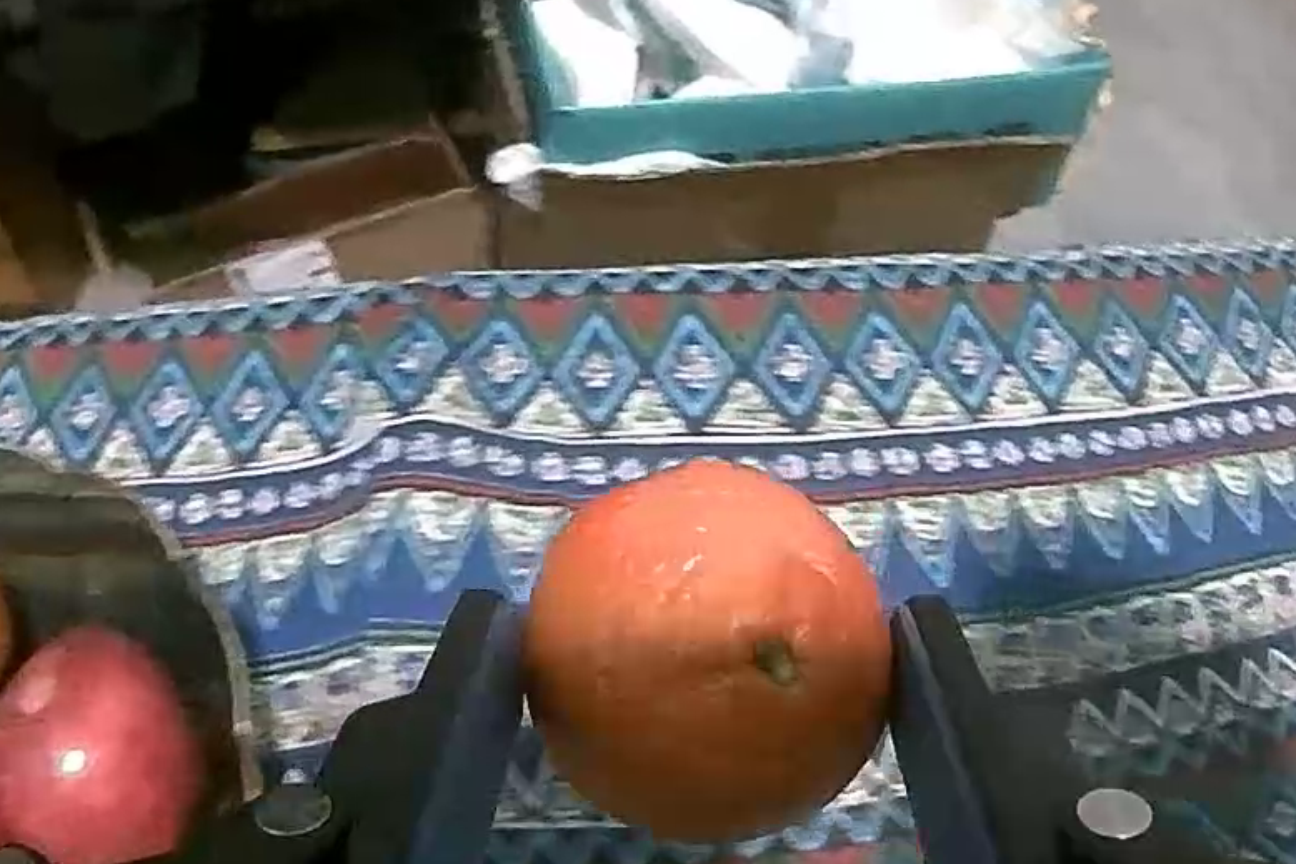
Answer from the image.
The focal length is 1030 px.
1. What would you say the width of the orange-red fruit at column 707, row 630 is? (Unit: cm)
4.1
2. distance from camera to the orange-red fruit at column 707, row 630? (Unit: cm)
10.4
